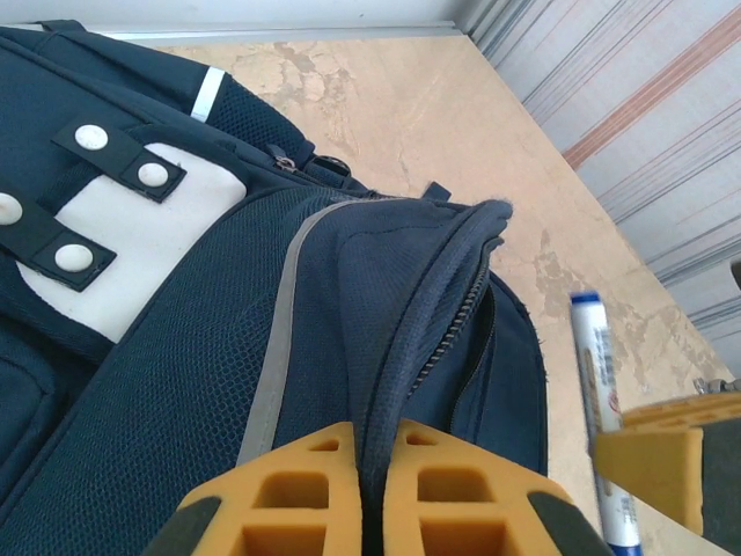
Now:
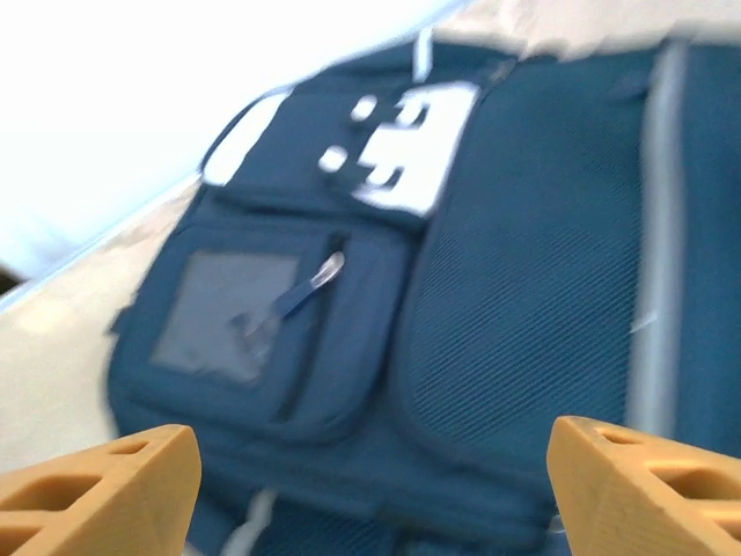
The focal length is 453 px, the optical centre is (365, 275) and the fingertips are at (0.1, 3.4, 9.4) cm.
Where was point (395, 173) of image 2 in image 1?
[98, 261]
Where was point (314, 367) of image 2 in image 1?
out of view
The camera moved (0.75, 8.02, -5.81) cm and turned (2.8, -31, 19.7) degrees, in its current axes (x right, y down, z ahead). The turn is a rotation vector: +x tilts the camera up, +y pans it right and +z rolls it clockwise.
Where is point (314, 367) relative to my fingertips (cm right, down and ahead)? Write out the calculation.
In image 1: out of view, so can't triangulate
Estimated depth ≈ 23.3 cm
Right of the camera = (x - centre x) * depth / focal length = (314 - 365) * 23.3 / 453 = -2.6 cm
Down from the camera = (y - centre y) * depth / focal length = (367 - 275) * 23.3 / 453 = 4.7 cm
Offset = (right, down, depth) - fingertips = (-2.6, 4.7, 23.3) - (0.1, 3.4, 9.4) = (-2.7, 1.3, 13.9) cm
Would closing now pinch that exact spot? no
